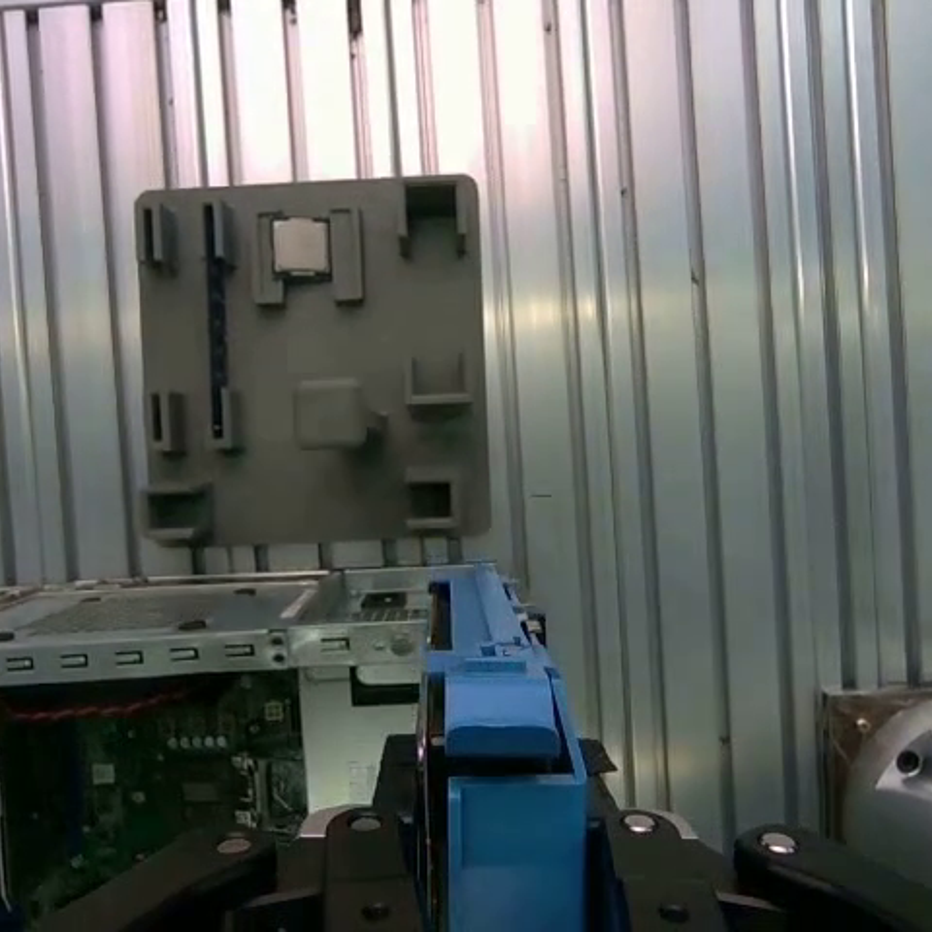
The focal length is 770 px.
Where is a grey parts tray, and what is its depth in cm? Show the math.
Position in the image: (311, 311)
Edges: (304, 186), (317, 541)
Size in the image = sqrt((317 - 304)^2 + (541 - 186)^2) = 355 px
Actual size ≈ 21.5 cm
Distance = focal length * actual size / size in the image = 770 * 21.5 / 355 = 46.6 cm
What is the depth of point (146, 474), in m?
0.475
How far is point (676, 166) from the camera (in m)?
0.468
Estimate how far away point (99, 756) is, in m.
0.462
